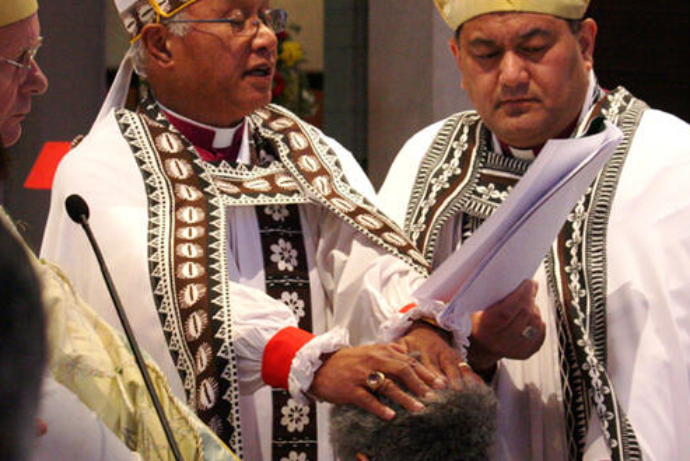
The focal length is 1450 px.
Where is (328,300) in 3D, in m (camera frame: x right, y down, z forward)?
(-0.04, 0.17, 3.53)

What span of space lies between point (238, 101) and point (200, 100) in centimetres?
10

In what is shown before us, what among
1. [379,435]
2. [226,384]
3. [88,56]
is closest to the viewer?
[379,435]

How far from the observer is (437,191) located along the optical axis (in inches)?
135

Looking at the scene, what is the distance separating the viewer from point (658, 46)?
10050mm

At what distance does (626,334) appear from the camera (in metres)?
3.12

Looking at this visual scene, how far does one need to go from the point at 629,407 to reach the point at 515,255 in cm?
50

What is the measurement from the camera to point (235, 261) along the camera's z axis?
3.50 meters

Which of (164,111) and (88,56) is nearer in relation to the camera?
(164,111)

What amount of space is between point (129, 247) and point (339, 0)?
257 inches

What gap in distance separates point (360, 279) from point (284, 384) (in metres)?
0.33

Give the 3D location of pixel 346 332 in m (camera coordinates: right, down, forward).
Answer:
(0.00, 0.21, 2.98)

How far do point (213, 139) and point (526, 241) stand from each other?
3.60 feet

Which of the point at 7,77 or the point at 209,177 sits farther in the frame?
the point at 209,177

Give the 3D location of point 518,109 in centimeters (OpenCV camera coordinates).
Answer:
(40, -27, 330)

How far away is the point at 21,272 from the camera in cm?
101

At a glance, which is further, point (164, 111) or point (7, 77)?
point (164, 111)

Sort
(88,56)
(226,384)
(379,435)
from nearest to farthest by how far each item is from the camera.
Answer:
(379,435) → (226,384) → (88,56)

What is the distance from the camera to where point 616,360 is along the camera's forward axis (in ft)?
10.2

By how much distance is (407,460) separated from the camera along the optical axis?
2524mm

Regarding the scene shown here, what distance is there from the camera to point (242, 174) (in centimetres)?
351

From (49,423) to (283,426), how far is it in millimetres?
1642

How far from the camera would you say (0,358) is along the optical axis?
976 millimetres
